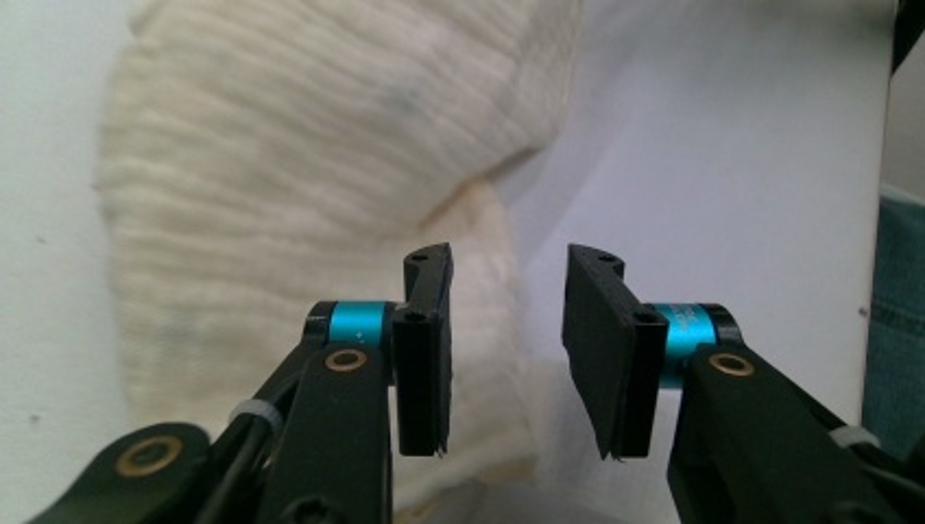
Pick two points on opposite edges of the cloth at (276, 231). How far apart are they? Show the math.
Real span ~ 14.6 cm
Opposite edges: (105, 214), (511, 256)
Apparent span = sqrt((511 - 105)**2 + (256 - 214)**2) = 408 px
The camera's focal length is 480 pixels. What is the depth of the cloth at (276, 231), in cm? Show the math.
Depth = focal length * real span / apparent span = 480 * 14.6 / 408 = 17.2 cm
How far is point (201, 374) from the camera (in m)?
0.124
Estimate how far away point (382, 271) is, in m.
0.161
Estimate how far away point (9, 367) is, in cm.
13.8
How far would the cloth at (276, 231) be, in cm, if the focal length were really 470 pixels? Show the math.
Depth = focal length * real span / apparent span = 470 * 14.6 / 408 = 16.8 cm
